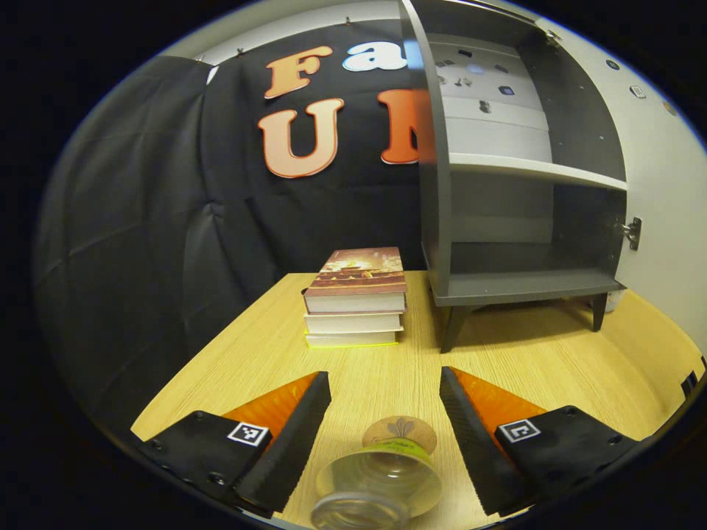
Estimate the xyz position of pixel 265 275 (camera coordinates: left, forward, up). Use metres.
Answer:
(0.353, 0.893, -0.047)

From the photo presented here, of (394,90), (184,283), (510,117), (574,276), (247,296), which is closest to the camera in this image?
(574,276)

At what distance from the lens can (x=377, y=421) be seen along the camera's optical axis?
0.755 feet

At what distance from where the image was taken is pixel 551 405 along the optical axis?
0.171 m

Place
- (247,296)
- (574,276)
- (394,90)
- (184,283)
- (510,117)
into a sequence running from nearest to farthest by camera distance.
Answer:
(574,276), (510,117), (394,90), (184,283), (247,296)

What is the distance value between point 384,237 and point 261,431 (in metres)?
0.686

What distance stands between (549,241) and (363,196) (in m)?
0.558

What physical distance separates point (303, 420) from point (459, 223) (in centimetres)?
54.1

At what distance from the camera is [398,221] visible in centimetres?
68.5

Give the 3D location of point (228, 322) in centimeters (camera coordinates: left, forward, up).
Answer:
(48.3, 78.7, -24.2)

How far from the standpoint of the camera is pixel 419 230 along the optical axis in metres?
0.678

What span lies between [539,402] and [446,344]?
188 mm

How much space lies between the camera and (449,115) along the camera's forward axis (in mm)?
417

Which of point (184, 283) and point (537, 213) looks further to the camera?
point (184, 283)

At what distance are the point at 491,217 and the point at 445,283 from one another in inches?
13.15

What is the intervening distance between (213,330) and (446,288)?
82.0 cm

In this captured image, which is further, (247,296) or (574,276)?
(247,296)

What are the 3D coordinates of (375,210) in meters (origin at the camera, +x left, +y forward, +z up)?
(-0.063, 0.692, 0.189)

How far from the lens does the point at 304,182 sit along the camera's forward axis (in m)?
0.713

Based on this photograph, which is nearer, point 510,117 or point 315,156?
point 510,117

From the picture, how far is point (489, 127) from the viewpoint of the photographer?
405mm

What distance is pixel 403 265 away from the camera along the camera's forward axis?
73.2 centimetres

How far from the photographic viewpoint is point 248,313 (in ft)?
1.697
